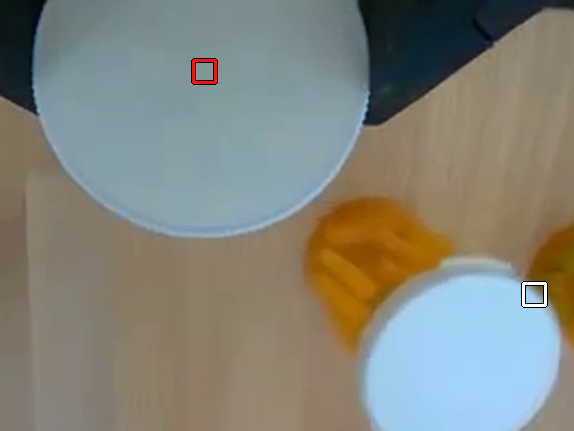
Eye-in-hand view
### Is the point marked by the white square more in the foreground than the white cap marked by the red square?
No.

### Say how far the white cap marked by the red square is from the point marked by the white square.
92 mm.

